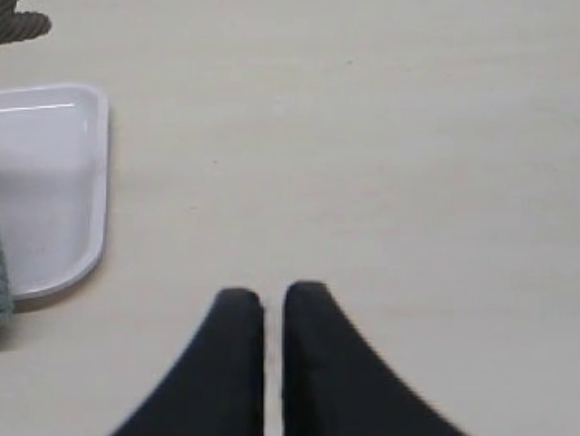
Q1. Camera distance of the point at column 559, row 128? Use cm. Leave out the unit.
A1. 49.1

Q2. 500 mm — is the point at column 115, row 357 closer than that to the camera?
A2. Yes.

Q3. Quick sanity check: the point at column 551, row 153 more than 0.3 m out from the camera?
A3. Yes.

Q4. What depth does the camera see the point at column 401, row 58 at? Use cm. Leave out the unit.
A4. 56.1

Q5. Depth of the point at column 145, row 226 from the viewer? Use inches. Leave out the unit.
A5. 16.9

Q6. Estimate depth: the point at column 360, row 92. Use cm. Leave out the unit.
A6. 52.7

